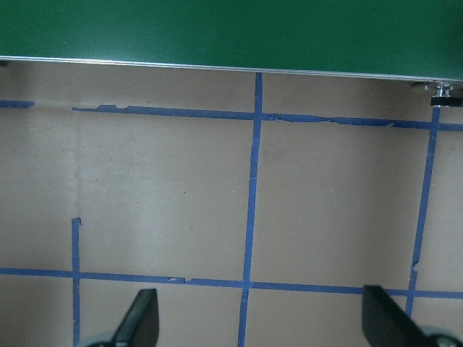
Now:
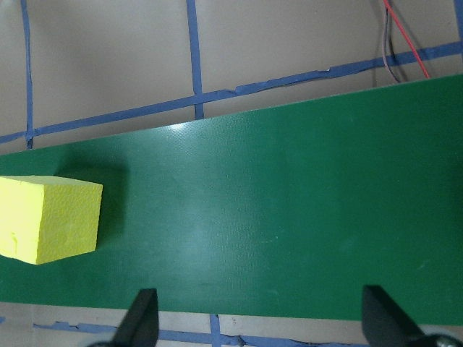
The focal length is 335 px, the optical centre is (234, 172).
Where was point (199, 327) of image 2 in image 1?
[243, 109]
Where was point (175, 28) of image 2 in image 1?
out of view
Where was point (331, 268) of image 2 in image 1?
[374, 47]
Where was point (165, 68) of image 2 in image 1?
out of view
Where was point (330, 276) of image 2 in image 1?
[372, 52]
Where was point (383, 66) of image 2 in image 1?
out of view
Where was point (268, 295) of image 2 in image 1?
[332, 62]
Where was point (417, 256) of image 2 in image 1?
[421, 43]
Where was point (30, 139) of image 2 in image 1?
out of view
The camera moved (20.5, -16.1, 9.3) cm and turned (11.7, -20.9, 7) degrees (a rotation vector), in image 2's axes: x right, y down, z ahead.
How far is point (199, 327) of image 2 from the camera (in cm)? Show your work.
Same point in image 1: (243, 109)
Lens distortion: small
Without the rotation = (243, 109) rotated by (-11.7, 20.9, -7) degrees = (367, 168)
Shift in x = 367 - 199 = 168 px
Pixels from centre = 367 - 234 = 133 px
Depth = (focal length * move right - pixels from centre * move ahead) / shift = (335 * 20.5 - 133 * 9.3) / 168 = (6867.5 - 1236.9) / 168 = 5630.6 / 168 = 33.5 cm
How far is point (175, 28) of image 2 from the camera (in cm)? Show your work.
Same point in image 1: out of view, so can't triangulate
Depth by eye: about 36.3 cm
